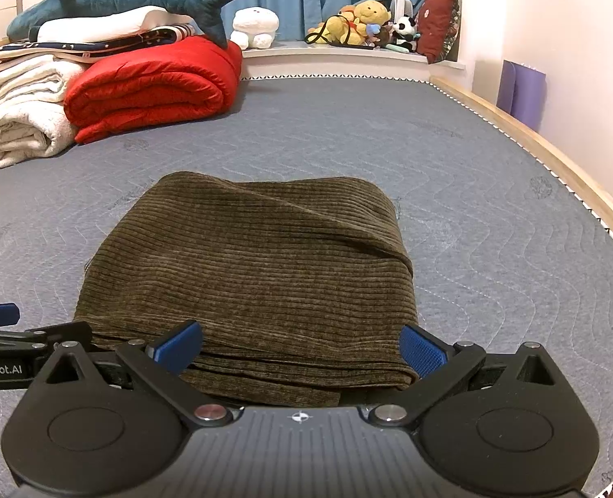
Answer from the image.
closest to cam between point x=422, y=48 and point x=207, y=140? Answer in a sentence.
Between point x=422, y=48 and point x=207, y=140, the one closer to the camera is point x=207, y=140.

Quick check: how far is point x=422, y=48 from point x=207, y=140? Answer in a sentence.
Point x=207, y=140 lies at a distance from point x=422, y=48 of about 111.7 cm.

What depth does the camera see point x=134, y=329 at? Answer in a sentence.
The z-distance from the camera to point x=134, y=329 is 20.7 cm.

